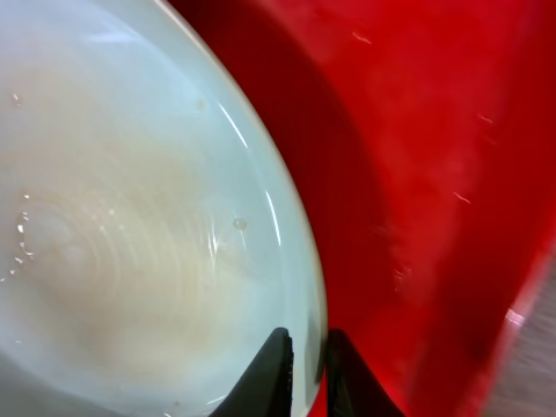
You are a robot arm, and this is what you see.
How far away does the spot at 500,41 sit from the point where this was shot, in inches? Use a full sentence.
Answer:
The z-distance from the camera to the spot at 500,41 is 2.9 inches.
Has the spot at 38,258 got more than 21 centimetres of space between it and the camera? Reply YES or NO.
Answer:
NO
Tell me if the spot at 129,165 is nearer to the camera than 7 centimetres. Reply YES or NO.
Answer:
NO
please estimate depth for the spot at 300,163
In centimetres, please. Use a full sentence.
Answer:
From the viewpoint of this photo, the spot at 300,163 is 10.1 centimetres away.
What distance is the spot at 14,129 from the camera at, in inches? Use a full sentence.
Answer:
Seen from the camera, the spot at 14,129 lies at a depth of 4.7 inches.
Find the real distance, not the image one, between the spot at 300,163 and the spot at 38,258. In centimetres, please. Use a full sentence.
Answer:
The segment joining the spot at 300,163 and the spot at 38,258 has a length of 10.0 centimetres.
